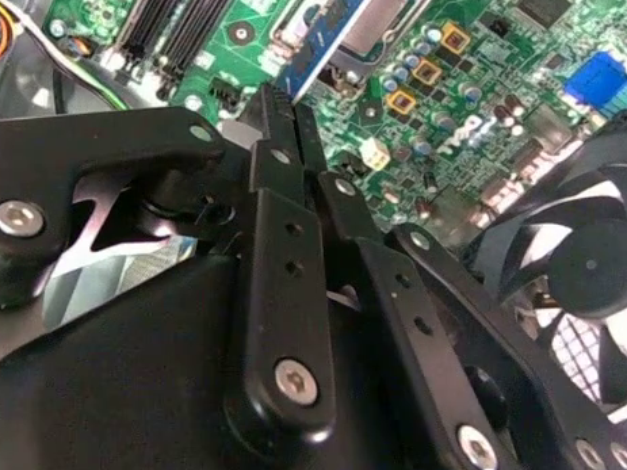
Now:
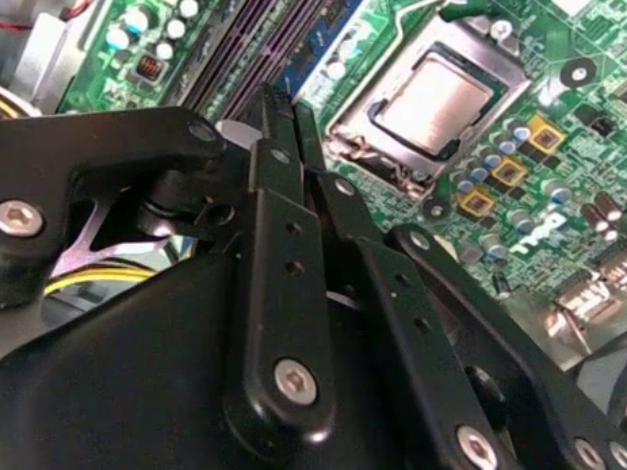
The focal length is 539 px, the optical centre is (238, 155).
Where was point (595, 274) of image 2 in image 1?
[512, 174]
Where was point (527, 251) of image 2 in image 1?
[452, 152]
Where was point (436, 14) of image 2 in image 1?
out of view
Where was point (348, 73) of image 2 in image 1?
out of view
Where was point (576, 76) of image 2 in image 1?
out of view
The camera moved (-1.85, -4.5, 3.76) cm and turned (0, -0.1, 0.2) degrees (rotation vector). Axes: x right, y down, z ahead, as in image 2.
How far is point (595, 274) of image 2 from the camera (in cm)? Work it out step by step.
In image 1: (512, 174)
Lens distortion: small
Corrected for the turn = (512, 174) rotated by (0, 0.1, -0.2) degrees = (513, 173)
Disparity in y = 173 - 274 = -101 px
Pixels from centre = 173 - 155 = 18 px
Depth = (focal length * move down - pixels from centre * move ahead) / disparity = (539 * (-4.5) - 18 * 3.76) / (-101) = (-2425.5 - 67.68) / (-101) = -2493.18 / (-101) = 24.7 cm
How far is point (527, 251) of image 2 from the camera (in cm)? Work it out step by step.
In image 1: (452, 152)
Lens distortion: small
Corrected for the turn = (452, 152) rotated by (0, 0.1, -0.2) degrees = (453, 151)
Disparity in y = 151 - 251 = -100 px
Pixels from centre = 151 - 155 = -4 px
Depth = (focal length * move down - pixels from centre * move ahead) / disparity = (539 * (-4.5) - (-4) * 3.76) / (-100) = (-2425.5 - (-15.04)) / (-100) = -2410.46 / (-100) = 24.1 cm
